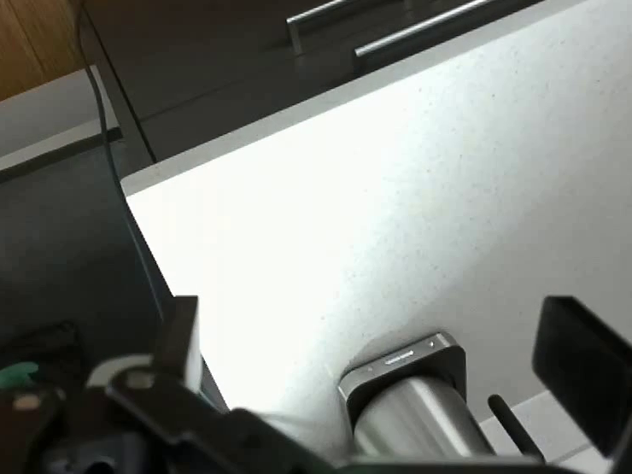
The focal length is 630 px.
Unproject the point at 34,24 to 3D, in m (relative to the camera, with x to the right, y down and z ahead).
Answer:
(-0.589, -0.446, 1.267)

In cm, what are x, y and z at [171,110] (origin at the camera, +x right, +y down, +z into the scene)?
(-17.2, -15.0, 73.2)

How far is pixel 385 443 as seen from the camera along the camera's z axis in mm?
786

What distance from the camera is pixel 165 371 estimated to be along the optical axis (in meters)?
0.117

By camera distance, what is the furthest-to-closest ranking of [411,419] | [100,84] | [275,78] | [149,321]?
[149,321] → [100,84] → [411,419] → [275,78]

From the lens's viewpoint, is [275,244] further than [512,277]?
No

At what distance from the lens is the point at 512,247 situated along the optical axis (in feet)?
2.715

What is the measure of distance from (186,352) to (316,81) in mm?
601

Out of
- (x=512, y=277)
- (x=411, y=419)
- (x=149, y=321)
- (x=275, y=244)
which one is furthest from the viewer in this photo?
(x=149, y=321)

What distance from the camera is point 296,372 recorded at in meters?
0.790

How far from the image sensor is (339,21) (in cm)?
81.7

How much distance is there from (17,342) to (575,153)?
0.908m

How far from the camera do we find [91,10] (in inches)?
46.31

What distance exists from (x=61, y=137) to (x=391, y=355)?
595 mm

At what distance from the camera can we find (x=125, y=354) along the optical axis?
1.146m

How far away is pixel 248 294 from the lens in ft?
2.270

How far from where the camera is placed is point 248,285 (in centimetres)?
68.6

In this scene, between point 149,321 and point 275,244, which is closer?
point 275,244

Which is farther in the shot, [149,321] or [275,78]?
[149,321]

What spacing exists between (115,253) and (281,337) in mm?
418

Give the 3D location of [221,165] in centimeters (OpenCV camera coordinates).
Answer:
(-9.1, -6.8, 59.2)

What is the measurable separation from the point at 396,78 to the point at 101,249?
60.8 cm

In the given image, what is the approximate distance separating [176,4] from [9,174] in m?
0.411
